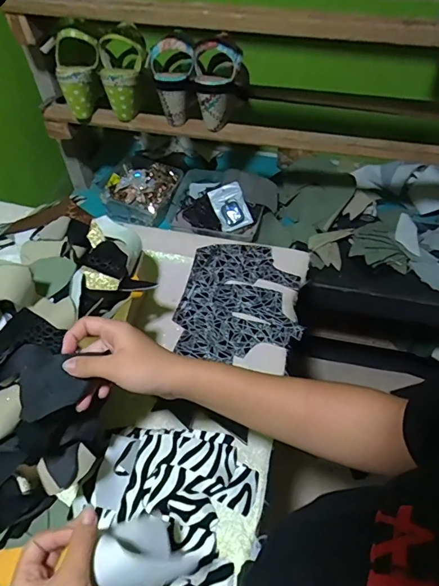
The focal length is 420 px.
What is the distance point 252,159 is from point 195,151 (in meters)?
0.150

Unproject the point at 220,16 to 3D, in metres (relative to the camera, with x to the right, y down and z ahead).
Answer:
(0.001, -0.400, 0.610)

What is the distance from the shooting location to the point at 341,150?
732 mm

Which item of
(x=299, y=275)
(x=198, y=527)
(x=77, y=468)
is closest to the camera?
(x=77, y=468)

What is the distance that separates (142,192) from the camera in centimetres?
92.6

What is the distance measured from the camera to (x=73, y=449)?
44.4 cm

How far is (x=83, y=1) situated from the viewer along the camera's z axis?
63.3 cm

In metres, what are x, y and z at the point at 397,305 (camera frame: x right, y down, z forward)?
(0.360, 0.026, 0.855)

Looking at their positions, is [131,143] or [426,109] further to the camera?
[131,143]

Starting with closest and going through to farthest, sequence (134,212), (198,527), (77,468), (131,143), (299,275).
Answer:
(77,468) < (198,527) < (299,275) < (134,212) < (131,143)

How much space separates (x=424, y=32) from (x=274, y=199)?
47.1cm

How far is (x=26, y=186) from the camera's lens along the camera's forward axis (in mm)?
888

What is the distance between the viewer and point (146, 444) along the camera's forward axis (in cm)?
54.3

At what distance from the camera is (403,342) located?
1.175 metres

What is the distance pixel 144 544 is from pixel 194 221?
634mm

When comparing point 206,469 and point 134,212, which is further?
point 134,212

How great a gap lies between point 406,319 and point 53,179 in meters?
0.842

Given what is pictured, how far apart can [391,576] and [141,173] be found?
89.8 cm

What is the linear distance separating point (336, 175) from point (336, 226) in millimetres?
109

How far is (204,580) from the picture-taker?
465mm

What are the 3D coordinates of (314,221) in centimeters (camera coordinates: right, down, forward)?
(21.1, -15.7, 93.2)

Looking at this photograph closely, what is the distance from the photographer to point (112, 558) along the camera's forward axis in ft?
1.120

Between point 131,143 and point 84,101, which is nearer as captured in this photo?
point 84,101
